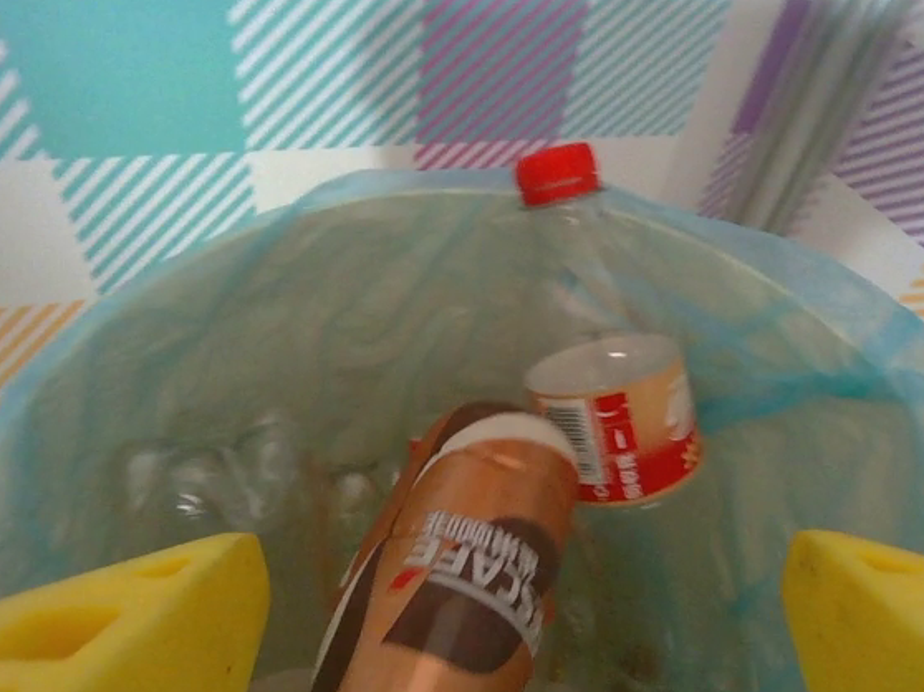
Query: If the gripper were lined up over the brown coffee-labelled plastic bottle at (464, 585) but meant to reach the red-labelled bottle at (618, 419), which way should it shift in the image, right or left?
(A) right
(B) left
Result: (A) right
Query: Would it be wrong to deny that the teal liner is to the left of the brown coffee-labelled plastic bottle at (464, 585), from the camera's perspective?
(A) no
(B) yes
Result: (B) yes
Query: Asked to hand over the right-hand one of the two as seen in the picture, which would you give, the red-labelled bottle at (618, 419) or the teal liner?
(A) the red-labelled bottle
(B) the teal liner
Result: (A) the red-labelled bottle
